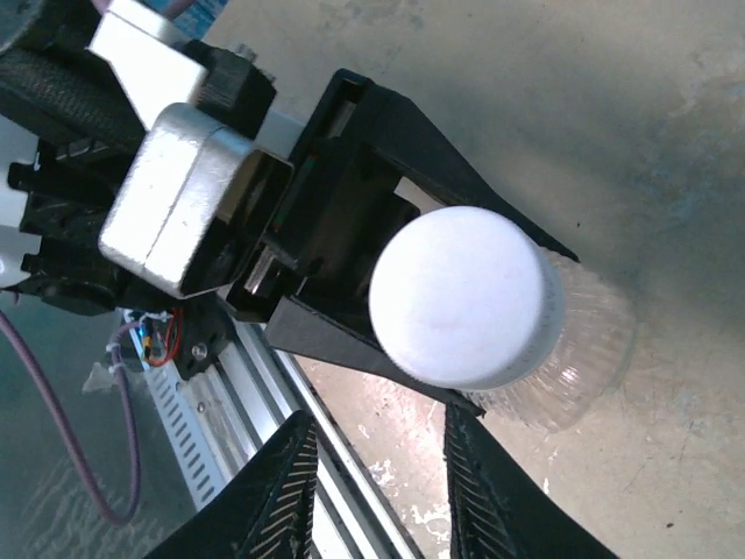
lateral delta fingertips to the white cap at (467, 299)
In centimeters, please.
1.8 centimeters right
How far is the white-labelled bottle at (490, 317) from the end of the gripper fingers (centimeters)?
3.3 centimeters
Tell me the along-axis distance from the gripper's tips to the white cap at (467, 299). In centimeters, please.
1.1 centimeters
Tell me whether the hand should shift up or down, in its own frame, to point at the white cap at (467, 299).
up
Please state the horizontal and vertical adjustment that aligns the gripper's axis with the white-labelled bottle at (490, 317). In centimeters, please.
2.2 centimeters right; 2.4 centimeters up
